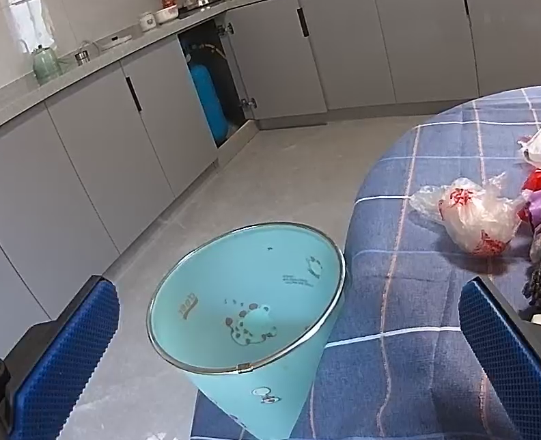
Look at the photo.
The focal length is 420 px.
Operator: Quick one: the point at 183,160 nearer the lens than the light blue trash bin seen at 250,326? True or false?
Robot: false
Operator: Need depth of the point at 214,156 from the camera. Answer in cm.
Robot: That's 209.7 centimeters.
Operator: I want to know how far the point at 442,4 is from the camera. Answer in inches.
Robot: I'd estimate 63.9 inches.
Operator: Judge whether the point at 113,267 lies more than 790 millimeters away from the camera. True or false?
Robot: true
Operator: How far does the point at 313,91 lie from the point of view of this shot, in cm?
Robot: Depth: 217.9 centimeters.
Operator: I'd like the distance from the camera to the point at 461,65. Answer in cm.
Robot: It's 176.7 centimeters away.
